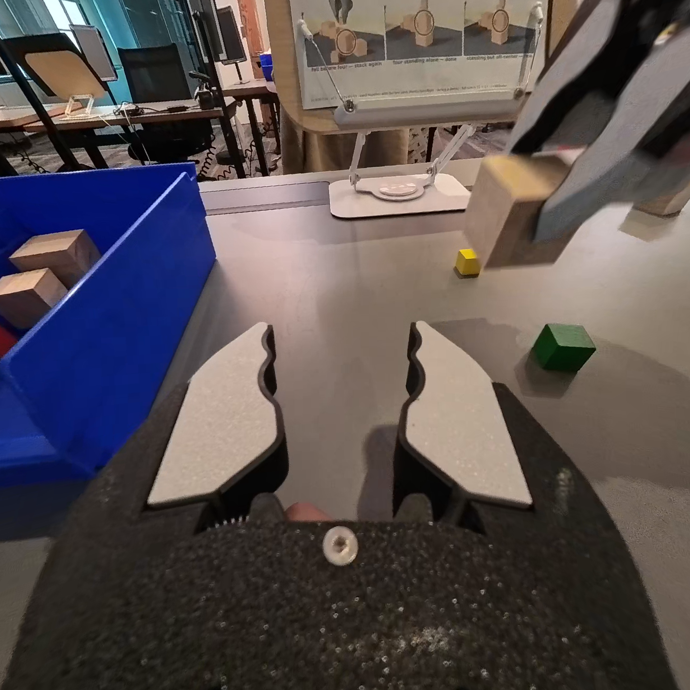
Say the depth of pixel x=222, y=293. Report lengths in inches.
12.4 inches
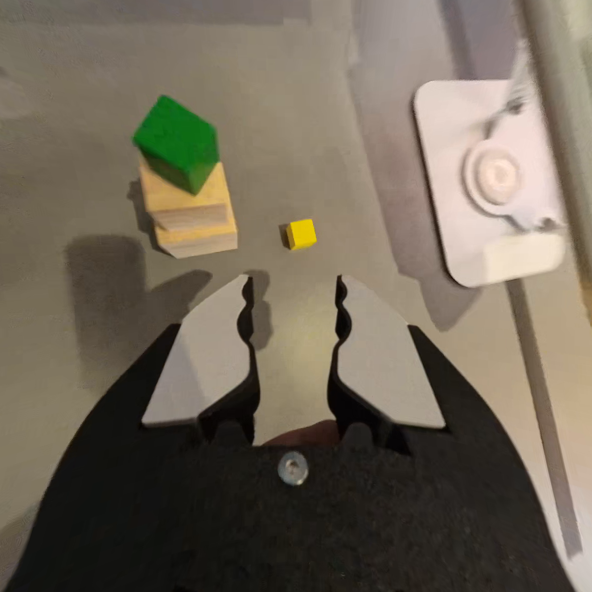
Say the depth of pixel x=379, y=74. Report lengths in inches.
10.3 inches
